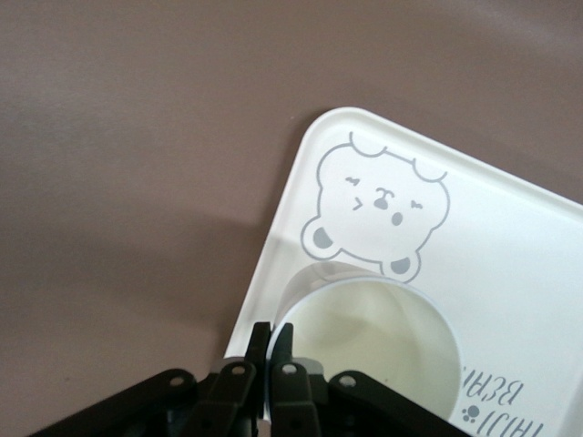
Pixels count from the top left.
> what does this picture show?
a black gripper at the edge of a white cup, which is on a white tray with a cartoon bear on it.
> Range to the cup located at x=373, y=345?
About 19.2 cm
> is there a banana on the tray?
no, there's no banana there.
> Between the tray located at x=510, y=236 and the cup located at x=373, y=345, what's the distance?
About 15.4 cm
> Say the depth of the tray located at x=510, y=236.
About 26.8 cm
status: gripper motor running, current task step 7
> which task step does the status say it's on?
step 7
> how far apart the surface at x=212, y=139 and the surface at x=147, y=370
About 16.3 cm
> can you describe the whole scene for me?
a black gripper is closed around the rim of a white cup on a white tray. the tray has a grey cartoon bear and some upside-down lettering printed on it. it all sits on a plain brownish surface.
